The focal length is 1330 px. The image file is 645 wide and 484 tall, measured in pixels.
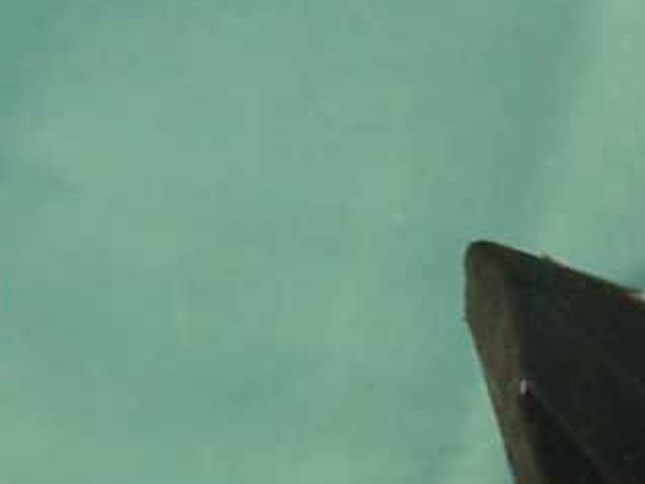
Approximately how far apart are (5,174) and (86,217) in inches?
1.06

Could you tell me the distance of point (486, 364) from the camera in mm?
155

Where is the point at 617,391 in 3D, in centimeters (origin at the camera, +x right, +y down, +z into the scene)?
(2.5, 1.2, 11.3)

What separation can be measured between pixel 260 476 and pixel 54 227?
0.328 feet

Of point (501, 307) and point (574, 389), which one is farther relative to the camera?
point (501, 307)

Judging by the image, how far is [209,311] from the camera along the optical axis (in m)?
0.396

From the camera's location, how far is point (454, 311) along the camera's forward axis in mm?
394

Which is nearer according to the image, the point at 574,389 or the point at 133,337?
the point at 574,389

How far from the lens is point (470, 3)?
367 mm

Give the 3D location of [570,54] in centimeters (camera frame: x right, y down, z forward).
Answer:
(6.8, -5.2, 37.1)

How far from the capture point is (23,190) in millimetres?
386

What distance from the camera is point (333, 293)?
393 millimetres

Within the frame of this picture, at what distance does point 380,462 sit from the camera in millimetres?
408

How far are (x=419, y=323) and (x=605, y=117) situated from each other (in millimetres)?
80

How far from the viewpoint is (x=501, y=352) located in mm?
147

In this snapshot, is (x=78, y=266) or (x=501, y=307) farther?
(x=78, y=266)

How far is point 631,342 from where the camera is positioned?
11.6cm

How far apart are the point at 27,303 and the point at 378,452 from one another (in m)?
0.116

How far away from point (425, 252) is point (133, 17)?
0.108 metres

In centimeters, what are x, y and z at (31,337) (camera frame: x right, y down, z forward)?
(-8.8, 2.9, 40.0)

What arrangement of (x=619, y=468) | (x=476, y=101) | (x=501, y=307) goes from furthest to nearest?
(x=476, y=101) > (x=501, y=307) > (x=619, y=468)

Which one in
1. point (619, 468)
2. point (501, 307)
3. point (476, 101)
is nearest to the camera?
point (619, 468)
